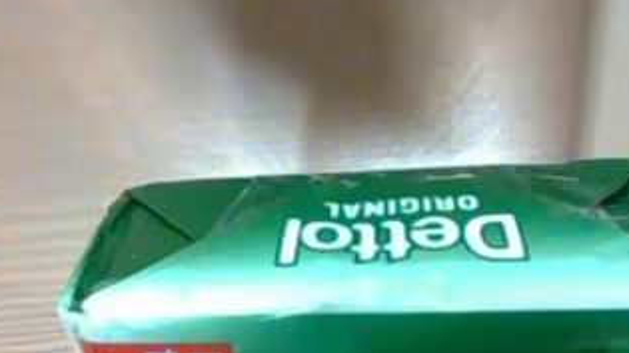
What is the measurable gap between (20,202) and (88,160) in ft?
0.078

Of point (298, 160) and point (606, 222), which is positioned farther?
point (298, 160)

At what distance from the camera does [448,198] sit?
5.9 centimetres

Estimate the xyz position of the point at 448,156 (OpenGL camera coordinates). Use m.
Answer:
(0.037, 0.005, -0.175)

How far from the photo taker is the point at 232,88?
0.565 feet

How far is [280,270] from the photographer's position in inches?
2.02

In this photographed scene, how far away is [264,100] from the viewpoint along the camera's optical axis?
17.3cm

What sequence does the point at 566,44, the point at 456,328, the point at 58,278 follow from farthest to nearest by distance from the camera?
the point at 58,278 → the point at 566,44 → the point at 456,328

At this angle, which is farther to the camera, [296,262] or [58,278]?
[58,278]

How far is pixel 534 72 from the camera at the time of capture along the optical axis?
16.6 centimetres

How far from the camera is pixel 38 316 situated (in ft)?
0.650

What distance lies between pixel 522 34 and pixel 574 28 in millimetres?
13

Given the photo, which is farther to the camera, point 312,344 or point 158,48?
point 158,48

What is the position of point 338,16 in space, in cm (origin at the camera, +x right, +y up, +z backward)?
(0.6, 4.0, -16.5)

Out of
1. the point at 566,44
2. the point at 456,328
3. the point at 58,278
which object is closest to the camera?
the point at 456,328

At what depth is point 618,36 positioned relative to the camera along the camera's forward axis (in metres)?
0.161

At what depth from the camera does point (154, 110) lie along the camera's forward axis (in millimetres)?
175

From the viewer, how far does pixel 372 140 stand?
0.175 meters

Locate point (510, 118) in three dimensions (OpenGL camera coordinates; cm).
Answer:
(5.2, 1.5, -17.0)

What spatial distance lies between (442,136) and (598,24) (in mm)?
48

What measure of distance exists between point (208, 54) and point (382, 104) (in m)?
0.046

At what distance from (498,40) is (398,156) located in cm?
4.0

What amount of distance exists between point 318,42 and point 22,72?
0.076m
